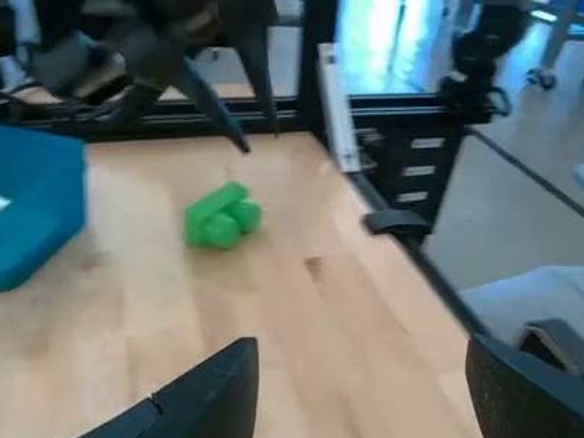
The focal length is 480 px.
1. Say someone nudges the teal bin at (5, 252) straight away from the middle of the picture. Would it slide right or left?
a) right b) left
b
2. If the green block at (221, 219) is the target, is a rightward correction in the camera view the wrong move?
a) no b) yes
b
